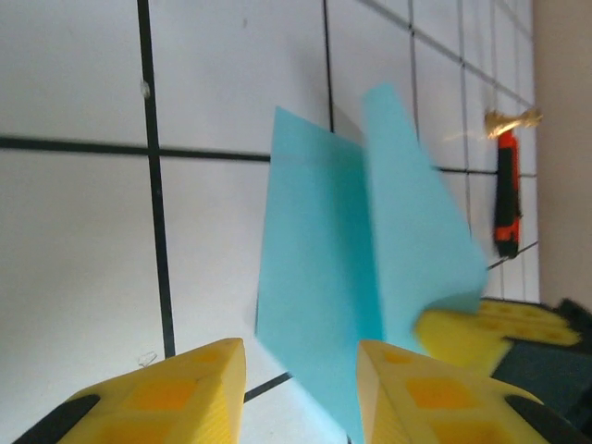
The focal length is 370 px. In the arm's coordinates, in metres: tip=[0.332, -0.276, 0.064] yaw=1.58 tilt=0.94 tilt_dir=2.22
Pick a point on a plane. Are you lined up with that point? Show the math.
Plane: pixel (351, 268)
Going straight down, the gripper lands at: (183, 322)
Error right in the picture ≈ 0.101 m
Error up in the picture ≈ 0.014 m
Picture right, in the arm's axes = (cos(yaw), sin(yaw)) = (cos(1.58), sin(1.58)) = (-0.009, 1.000)
Picture up, in the arm's axes = (-sin(yaw), cos(yaw)) = (-1.000, -0.009)
Move = error right * picture right + error up * picture up = 0.101 * (-0.009, 1.000) + 0.014 * (-1.000, -0.009) = (-0.015, 0.101) m
Goal = tip + move = (0.332, -0.276) + (-0.015, 0.101) = (0.317, -0.175) m
Distance to move = sqrt((-0.015)^2 + 0.101^2) = 0.102 m
Lined up (within 0.02 m)? 0.102 >= 0.02, so no
